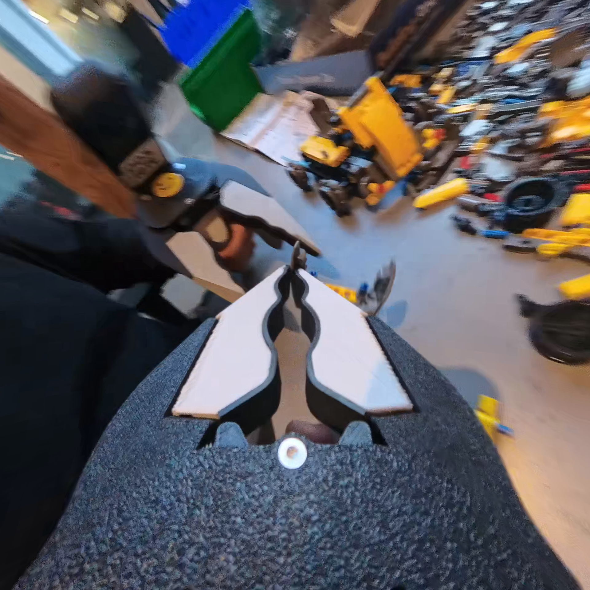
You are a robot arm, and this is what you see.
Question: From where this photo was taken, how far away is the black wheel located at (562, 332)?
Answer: Roughly 12.9 cm.

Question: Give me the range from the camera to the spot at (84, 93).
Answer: Roughly 13.7 cm.

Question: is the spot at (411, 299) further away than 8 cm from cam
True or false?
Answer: True.

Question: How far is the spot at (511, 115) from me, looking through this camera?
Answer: Roughly 21.0 cm.

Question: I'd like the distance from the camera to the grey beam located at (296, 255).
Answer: Roughly 14.4 cm.

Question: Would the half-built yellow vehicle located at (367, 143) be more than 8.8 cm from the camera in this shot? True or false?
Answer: True.

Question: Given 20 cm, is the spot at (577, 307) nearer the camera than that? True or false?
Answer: True.

